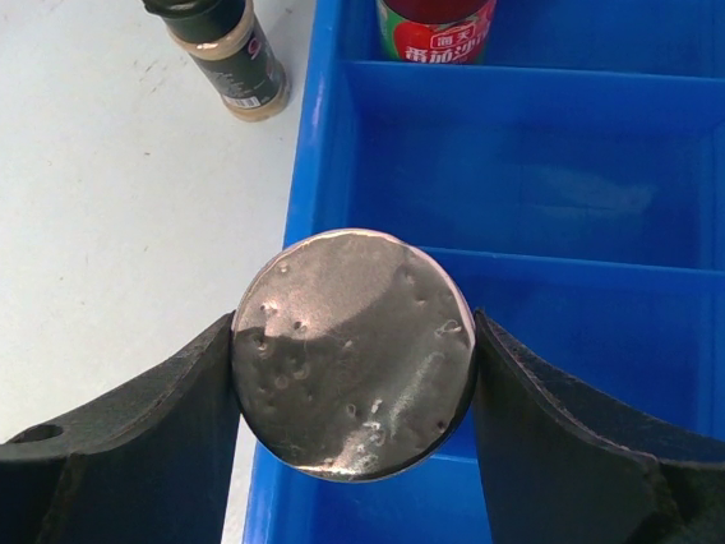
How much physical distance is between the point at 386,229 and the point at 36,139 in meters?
0.218

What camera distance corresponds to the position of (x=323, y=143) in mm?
217

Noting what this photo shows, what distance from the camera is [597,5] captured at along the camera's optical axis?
29.6 cm

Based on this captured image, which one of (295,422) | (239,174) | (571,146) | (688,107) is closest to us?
(295,422)

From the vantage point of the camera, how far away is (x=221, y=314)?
29.7 centimetres

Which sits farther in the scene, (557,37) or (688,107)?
(557,37)

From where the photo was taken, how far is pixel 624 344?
10.53 inches

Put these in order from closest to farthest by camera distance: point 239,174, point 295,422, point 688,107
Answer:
1. point 295,422
2. point 688,107
3. point 239,174

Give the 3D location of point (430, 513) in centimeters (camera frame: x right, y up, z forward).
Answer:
(3.3, -11.6, 26.5)

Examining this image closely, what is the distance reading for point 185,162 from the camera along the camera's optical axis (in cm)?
31.4

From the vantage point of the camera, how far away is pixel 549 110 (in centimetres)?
26.5

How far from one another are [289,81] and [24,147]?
0.538 ft

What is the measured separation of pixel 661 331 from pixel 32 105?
374 mm

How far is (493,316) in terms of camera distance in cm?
27.6

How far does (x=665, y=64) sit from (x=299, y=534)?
29.6cm

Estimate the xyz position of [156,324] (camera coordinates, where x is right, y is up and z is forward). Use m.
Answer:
(-0.113, -0.029, 0.300)

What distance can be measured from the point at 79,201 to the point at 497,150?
0.779ft

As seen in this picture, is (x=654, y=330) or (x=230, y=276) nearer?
(x=654, y=330)

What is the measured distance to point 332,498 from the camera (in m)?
0.272

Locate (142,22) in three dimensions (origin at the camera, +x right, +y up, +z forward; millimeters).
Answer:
(-134, 152, 332)

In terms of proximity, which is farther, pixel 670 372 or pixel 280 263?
pixel 670 372

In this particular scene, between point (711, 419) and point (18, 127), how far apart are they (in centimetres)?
40.4

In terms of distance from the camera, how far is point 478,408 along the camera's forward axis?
13.3 centimetres
